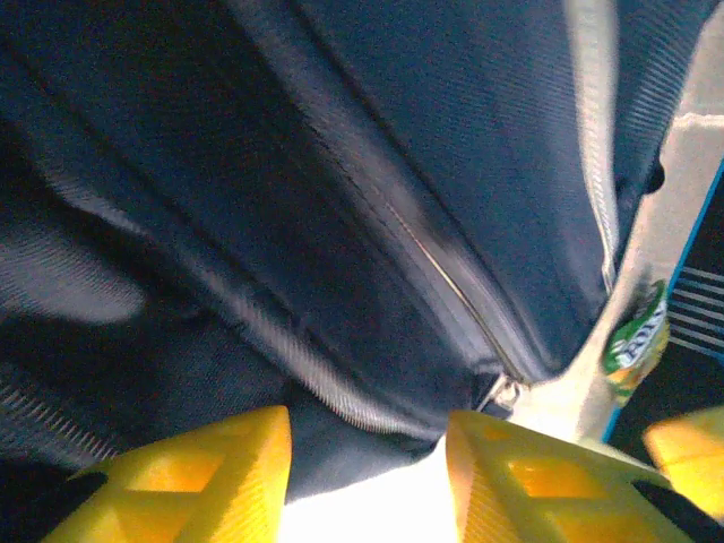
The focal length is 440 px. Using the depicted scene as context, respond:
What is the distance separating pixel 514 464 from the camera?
0.226ft

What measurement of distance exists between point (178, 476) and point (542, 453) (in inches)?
2.36

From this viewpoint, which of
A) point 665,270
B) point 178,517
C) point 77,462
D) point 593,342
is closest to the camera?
point 178,517

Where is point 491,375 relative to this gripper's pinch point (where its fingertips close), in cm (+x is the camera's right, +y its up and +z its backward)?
(4.4, -0.2, -5.9)

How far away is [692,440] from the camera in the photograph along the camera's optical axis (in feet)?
0.578

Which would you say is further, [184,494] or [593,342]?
[593,342]

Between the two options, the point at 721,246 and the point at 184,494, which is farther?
the point at 721,246

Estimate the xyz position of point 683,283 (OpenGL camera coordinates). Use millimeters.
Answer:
(506, -20, -685)

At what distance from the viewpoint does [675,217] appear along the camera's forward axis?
1.839 feet

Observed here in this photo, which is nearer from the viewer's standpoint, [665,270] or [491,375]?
[491,375]

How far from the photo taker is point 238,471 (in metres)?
0.065

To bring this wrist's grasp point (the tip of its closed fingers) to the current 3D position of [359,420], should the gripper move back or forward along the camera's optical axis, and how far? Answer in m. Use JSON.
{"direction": "forward", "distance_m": 0.034}

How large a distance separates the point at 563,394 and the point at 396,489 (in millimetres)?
261

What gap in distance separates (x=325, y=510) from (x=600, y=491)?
22.3 centimetres

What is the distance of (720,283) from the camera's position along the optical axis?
0.656m

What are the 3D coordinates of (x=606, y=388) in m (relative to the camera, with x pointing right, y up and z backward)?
(0.328, -0.157, -0.584)

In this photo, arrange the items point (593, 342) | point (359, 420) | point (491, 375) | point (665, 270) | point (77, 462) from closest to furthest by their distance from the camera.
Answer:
1. point (77, 462)
2. point (359, 420)
3. point (491, 375)
4. point (593, 342)
5. point (665, 270)

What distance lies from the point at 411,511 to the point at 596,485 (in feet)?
1.017

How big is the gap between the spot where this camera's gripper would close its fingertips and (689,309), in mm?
771

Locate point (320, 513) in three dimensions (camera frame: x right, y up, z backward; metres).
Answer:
(-0.023, -0.137, -0.248)

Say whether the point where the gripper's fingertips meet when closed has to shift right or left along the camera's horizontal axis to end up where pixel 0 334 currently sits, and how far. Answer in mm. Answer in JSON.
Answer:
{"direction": "left", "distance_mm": 63}

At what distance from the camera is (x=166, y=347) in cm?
9.1

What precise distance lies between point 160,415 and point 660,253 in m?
0.634

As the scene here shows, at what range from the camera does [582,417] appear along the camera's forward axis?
1.794ft

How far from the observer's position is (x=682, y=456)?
7.17 inches

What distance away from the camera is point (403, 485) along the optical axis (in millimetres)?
308
